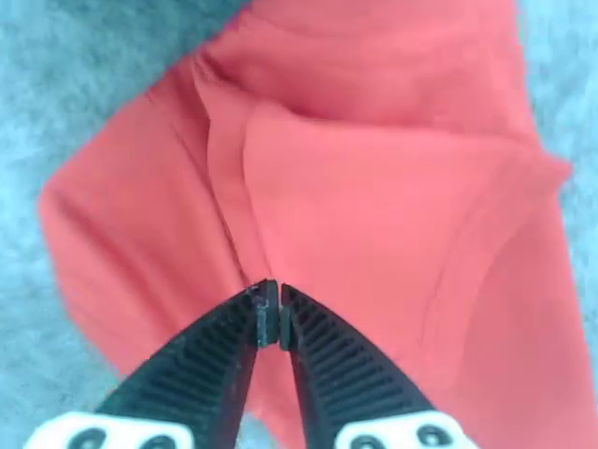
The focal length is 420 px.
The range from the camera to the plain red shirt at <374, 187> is 166 millimeters.
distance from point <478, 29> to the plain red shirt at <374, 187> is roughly 65 millimeters
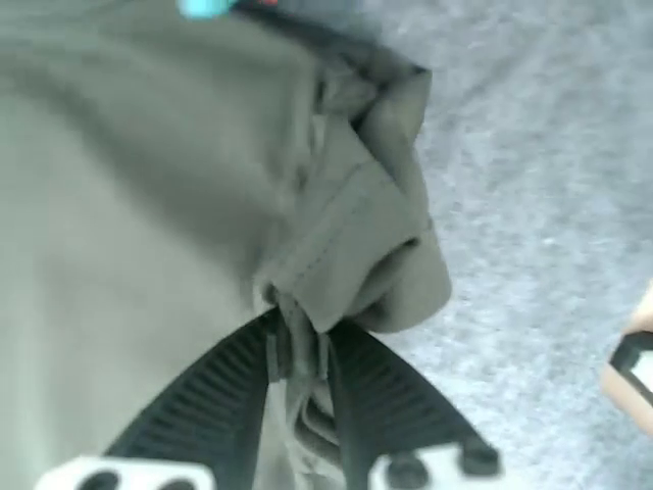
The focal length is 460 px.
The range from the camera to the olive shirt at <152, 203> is 131 millimeters.
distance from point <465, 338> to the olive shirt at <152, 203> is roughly 111 millimeters
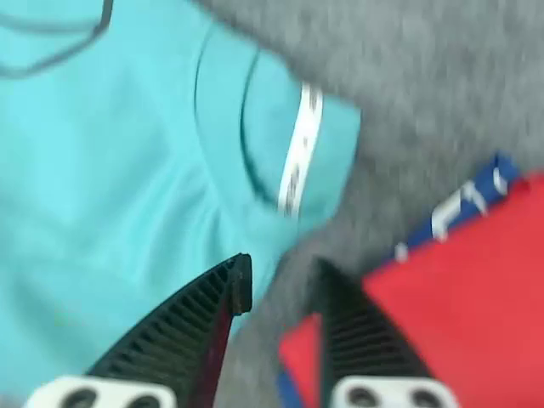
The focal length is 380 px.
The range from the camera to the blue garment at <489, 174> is 203 millimeters.
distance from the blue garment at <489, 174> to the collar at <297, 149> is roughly 103 millimeters
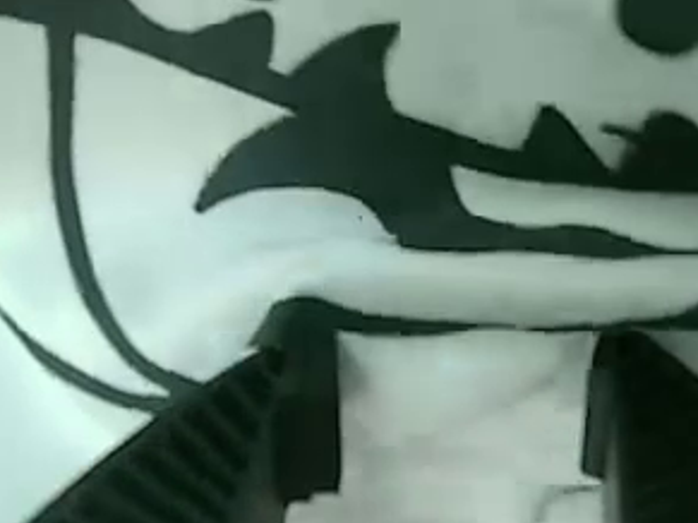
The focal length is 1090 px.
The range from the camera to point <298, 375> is 124 millimeters.
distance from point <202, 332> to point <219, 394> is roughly 24 millimeters
